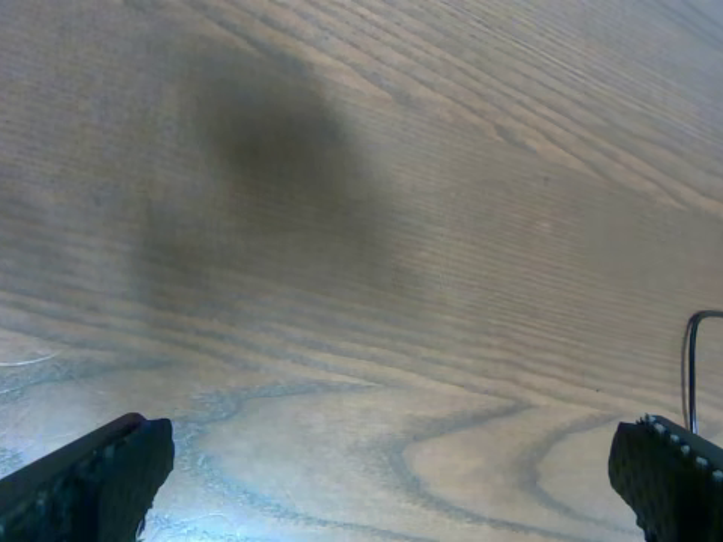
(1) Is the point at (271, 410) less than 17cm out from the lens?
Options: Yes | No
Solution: No
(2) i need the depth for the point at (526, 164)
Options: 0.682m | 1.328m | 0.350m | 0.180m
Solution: 0.350m
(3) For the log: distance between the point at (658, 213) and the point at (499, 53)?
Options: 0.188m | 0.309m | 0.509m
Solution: 0.188m
